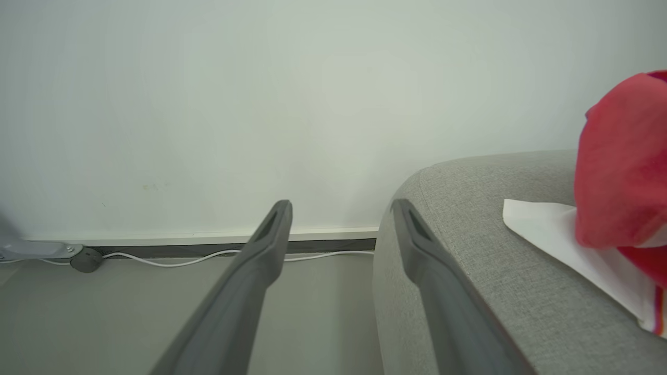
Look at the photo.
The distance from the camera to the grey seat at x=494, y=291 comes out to 0.16 m.
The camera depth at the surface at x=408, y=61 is 0.37 m.
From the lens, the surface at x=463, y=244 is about 0.20 m away.
